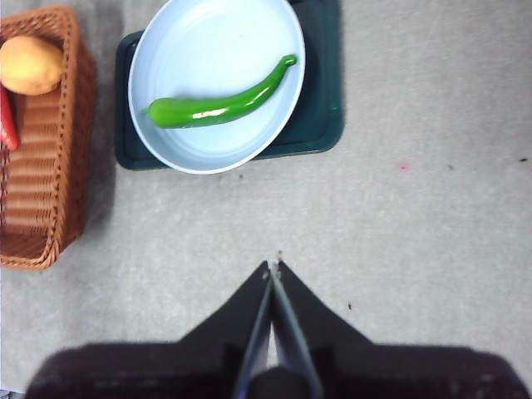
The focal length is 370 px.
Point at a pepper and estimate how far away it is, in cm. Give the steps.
Location: (218, 107)
Opposite edges: (154, 123), (281, 80)
Size in pixels = √((281 − 154)² + (123 − 80)²) = 134 px
Actual size ≈ 13.8 cm
Distance = focal length × actual size / size in pixels = 370 × 13.8 / 134 = 38.1 cm
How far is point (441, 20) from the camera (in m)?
0.328
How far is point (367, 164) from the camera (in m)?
0.343
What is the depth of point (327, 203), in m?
0.354
